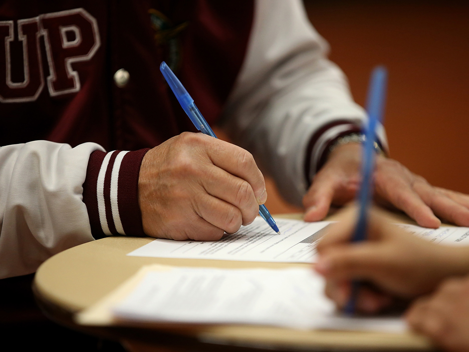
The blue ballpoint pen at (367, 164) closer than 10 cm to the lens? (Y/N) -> N.
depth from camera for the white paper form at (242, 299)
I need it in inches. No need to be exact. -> 15 in.
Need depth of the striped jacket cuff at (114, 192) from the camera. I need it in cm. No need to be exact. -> 55 cm.
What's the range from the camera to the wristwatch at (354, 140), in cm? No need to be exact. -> 75 cm.
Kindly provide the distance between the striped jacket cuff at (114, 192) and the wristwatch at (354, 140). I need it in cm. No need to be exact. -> 32 cm.
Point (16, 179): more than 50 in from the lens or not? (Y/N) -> N.
